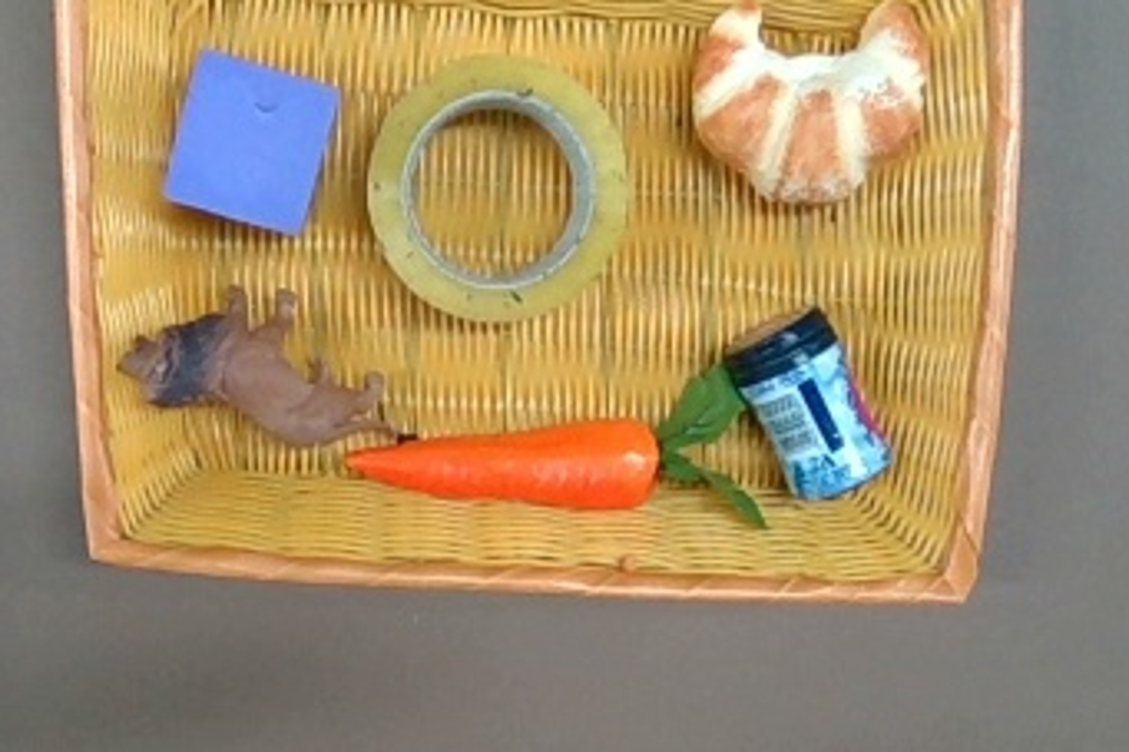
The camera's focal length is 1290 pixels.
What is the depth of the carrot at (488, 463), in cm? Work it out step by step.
Actual size ≈ 14.3 cm
Opposite edges: (349, 463), (660, 463)
Size in pixels = 660 - 349 = 311 px
Depth = focal length · actual size / size in pixels = 1290 · 14.3 / 311 = 59.3 cm
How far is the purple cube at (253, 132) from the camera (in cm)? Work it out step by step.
Actual size ≈ 6.0 cm
Opposite edges: (230, 215), (271, 72)
Size in pixels = √((271 - 230)² + (215 - 72)²) = 149 px
Depth = focal length · actual size / size in pixels = 1290 · 6.0 / 149 = 51.9 cm
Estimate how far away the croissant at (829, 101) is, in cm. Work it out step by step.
Actual size ≈ 9.5 cm
Opposite edges: (693, 101), (922, 101)
Size in pixels = 922 - 693 = 229 px
Depth = focal length · actual size / size in pixels = 1290 · 9.5 / 229 = 53.5 cm
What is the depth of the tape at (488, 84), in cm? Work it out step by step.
Actual size ≈ 11.0 cm
Opposite edges: (499, 57), (499, 319)
Size in pixels = 319 - 57 = 262 px
Depth = focal length · actual size / size in pixels = 1290 · 11.0 / 262 = 54.2 cm
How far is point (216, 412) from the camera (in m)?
0.593
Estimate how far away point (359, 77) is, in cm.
57.8
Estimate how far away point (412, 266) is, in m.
0.567
